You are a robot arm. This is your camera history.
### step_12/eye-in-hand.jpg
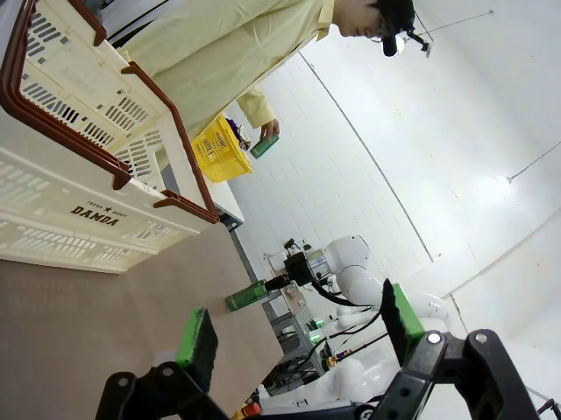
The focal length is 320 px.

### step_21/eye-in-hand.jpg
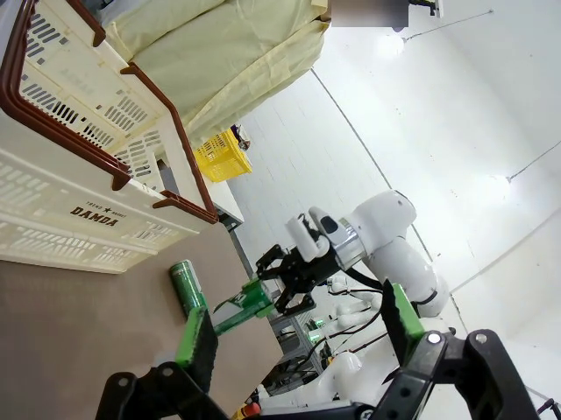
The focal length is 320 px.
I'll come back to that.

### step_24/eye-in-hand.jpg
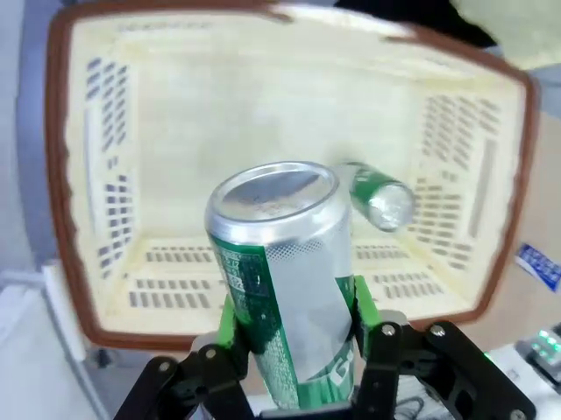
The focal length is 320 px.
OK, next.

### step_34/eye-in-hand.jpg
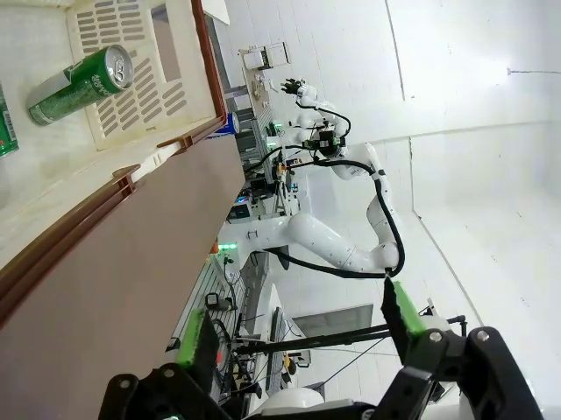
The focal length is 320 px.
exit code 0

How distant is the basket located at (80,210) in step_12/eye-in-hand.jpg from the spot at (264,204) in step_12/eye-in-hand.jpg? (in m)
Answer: 4.62 meters.
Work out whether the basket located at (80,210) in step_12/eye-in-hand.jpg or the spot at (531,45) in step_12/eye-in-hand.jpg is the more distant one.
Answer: The spot at (531,45) in step_12/eye-in-hand.jpg.
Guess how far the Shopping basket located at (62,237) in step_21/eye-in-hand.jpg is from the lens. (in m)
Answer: 0.30 meters.
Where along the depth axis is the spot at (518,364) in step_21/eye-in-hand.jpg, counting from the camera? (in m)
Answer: 2.96 meters.
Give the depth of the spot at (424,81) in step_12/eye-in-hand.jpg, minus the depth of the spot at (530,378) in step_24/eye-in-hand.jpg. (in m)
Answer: 3.64 meters.
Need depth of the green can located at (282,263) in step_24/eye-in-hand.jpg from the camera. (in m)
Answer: 0.10 meters.
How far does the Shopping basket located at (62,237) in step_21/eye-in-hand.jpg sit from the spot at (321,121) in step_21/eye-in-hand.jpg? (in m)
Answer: 4.76 meters.
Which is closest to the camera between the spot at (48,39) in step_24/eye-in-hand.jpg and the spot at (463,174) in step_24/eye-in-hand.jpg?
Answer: The spot at (48,39) in step_24/eye-in-hand.jpg.
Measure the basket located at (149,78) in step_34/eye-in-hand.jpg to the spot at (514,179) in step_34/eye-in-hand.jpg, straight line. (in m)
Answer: 5.61 meters.
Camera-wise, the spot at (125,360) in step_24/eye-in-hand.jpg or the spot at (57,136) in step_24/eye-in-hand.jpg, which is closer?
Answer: The spot at (57,136) in step_24/eye-in-hand.jpg.
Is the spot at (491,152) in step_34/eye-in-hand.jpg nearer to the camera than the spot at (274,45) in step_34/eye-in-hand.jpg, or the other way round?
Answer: The spot at (274,45) in step_34/eye-in-hand.jpg.
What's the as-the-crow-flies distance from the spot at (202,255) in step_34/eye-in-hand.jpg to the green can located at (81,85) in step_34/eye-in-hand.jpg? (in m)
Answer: 0.54 meters.
